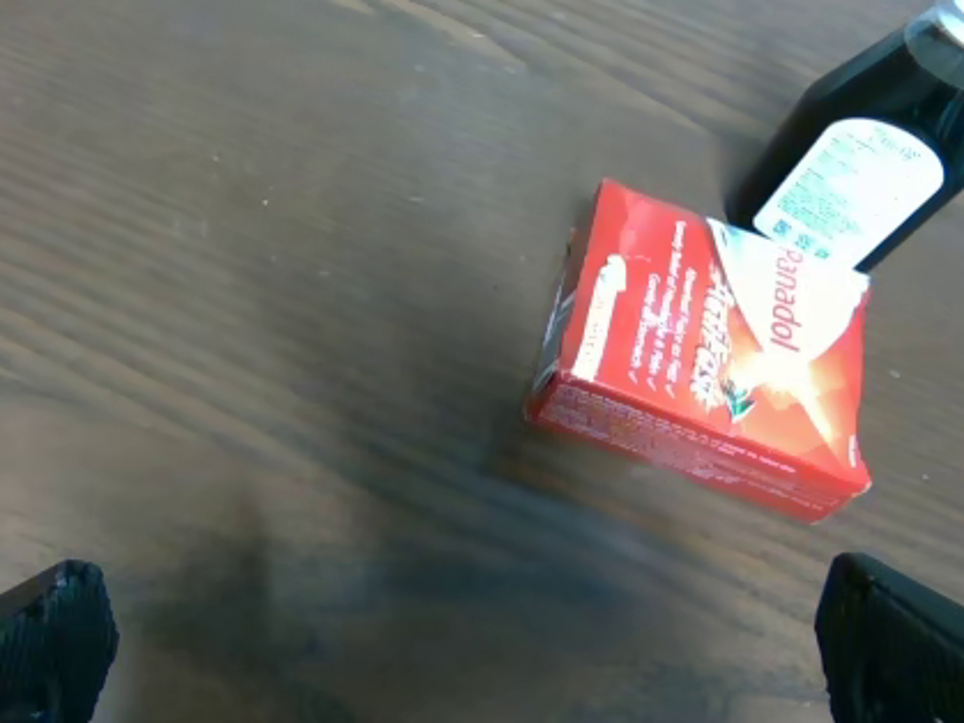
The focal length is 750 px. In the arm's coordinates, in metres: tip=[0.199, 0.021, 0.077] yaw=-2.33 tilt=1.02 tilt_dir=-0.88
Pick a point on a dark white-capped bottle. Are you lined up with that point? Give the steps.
Dark white-capped bottle: at (903, 113)
Where the gripper would land, going straight down: (365, 682)
Error right in the image ≈ 0.127 m
Error up in the image ≈ 0.135 m
Image right, in the arm's axes = (cos(yaw), sin(yaw)) = (cos(-2.33), sin(-2.33)) = (-0.688, -0.725)
Image up, in the arm's axes = (-sin(yaw), cos(yaw)) = (0.725, -0.688)
Move = error right × image right + error up × image up = 0.127 × (-0.688, -0.725) + 0.135 × (0.725, -0.688) = (0.010, -0.185) m
Target = tip + move = (0.199, 0.021) + (0.010, -0.185) = (0.209, -0.164) m
Length of the move = √(0.010² + (-0.185)²) = 0.185 m
Lined up (within 0.02 m)? 0.185 ≥ 0.02, so no
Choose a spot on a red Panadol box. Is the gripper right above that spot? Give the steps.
Red Panadol box: at (705, 355)
Where the gripper would land, going straight down: (365, 682)
Error right in the image ≈ 0.080 m
Error up in the image ≈ 0.077 m
Image right, in the arm's axes = (cos(yaw), sin(yaw)) = (cos(-2.33), sin(-2.33)) = (-0.688, -0.725)
Image up, in the arm's axes = (-sin(yaw), cos(yaw)) = (0.725, -0.688)
Move = error right × image right + error up × image up = 0.080 × (-0.688, -0.725) + 0.077 × (0.725, -0.688) = (0.001, -0.111) m
Target = tip + move = (0.199, 0.021) + (0.001, -0.111) = (0.200, -0.090) m
Length of the move = √(0.001² + (-0.111)²) = 0.111 m
Lined up (within 0.02 m)? 0.111 ≥ 0.02, so no
